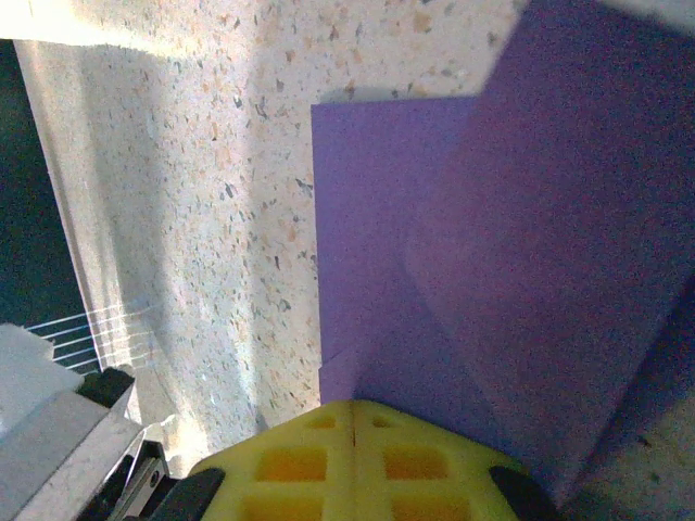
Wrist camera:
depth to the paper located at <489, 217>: 2.3in
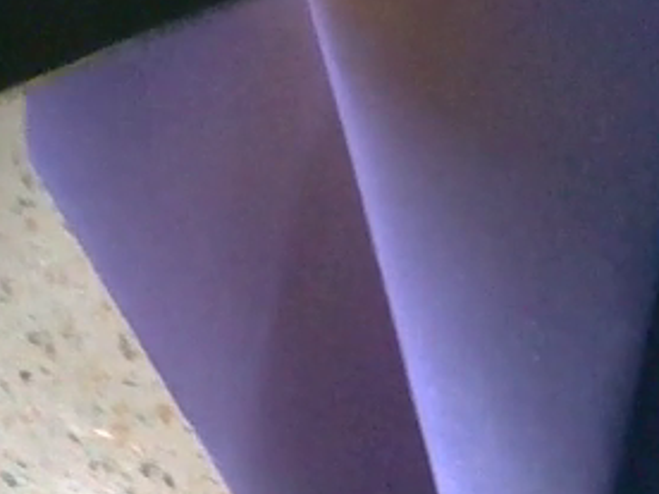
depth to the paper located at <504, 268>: 3.8in
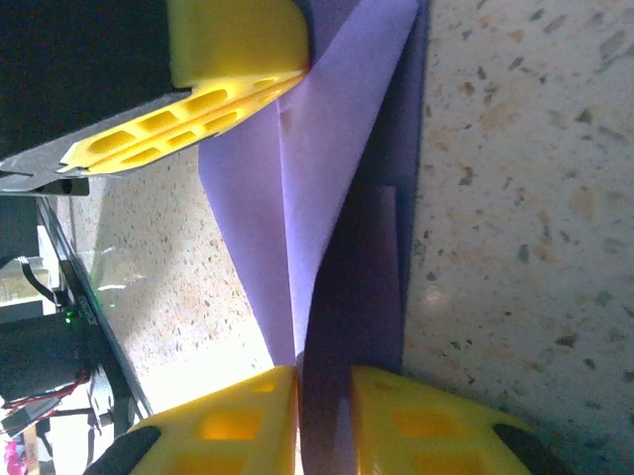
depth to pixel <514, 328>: 2.7in
